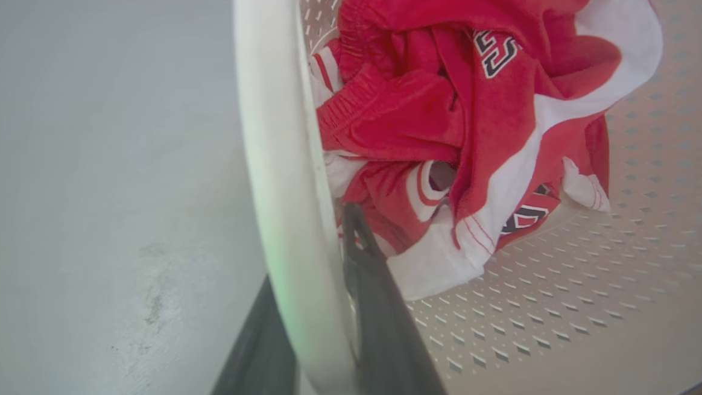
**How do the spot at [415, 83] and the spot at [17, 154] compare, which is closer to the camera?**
The spot at [415, 83].

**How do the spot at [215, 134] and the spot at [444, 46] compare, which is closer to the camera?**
The spot at [444, 46].

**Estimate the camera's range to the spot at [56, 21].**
Around 192 millimetres.

